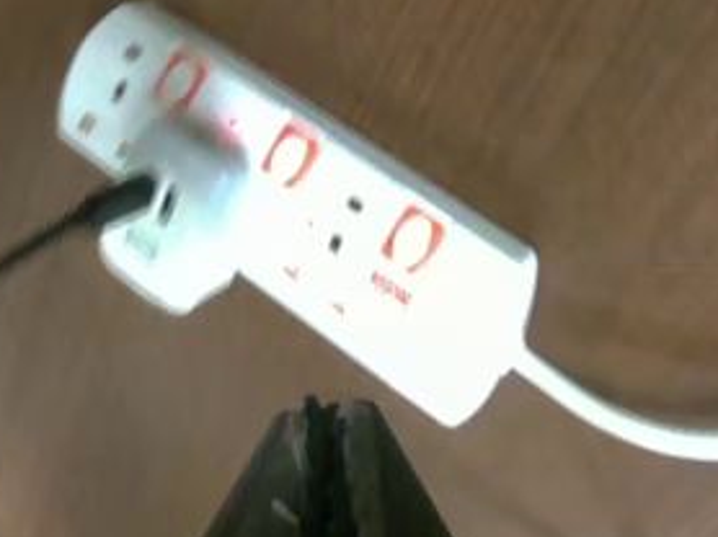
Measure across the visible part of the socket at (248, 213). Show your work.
True span ≈ 20.7 cm
Edge pixels: (63, 93), (500, 377)
Span in the image = sqrt((500 - 63)^2 + (377 - 93)^2) = 521 px
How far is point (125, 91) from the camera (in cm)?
33.4
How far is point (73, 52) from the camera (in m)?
0.38
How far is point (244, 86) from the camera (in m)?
0.31
